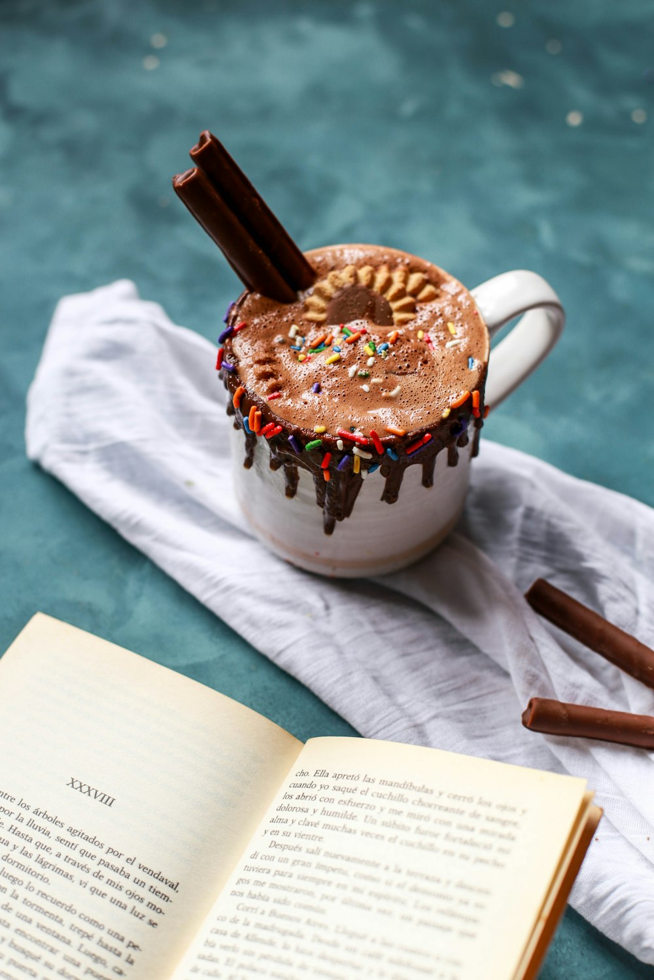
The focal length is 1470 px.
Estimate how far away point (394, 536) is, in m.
0.493
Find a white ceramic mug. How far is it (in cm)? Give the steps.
Position in the image: (414, 505)
Endpoints: (293, 564), (561, 305)
Size in the image = √((561 - 293)² + (564 - 305)²) = 373 px
True size ≈ 12.6 cm
Depth = focal length × true size / size in the image = 1470 × 12.6 / 373 = 49.7 cm
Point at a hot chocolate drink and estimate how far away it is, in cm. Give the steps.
Position in the image: (358, 372)
Endpoints: (237, 425), (481, 319)
Size in the image = √((481 - 237)² + (425 - 319)²) = 266 px
True size ≈ 8.5 cm
Depth = focal length × true size / size in the image = 1470 × 8.5 / 266 = 47.0 cm
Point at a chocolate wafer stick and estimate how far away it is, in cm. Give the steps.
Position in the image: (251, 212)
Endpoints: (200, 135), (308, 286)
Size in the image = √((308 - 200)² + (286 - 135)²) = 186 px
True size ≈ 6.0 cm
Depth = focal length × true size / size in the image = 1470 × 6.0 / 186 = 47.4 cm
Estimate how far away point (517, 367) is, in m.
0.509
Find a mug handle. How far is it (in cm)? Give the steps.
Position in the image: (524, 330)
Endpoints: (495, 407), (526, 270)
Size in the image = √((526 - 495)² + (407 - 270)²) = 140 px
True size ≈ 4.8 cm
Depth = focal length × true size / size in the image = 1470 × 4.8 / 140 = 50.4 cm
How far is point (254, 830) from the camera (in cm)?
44.7
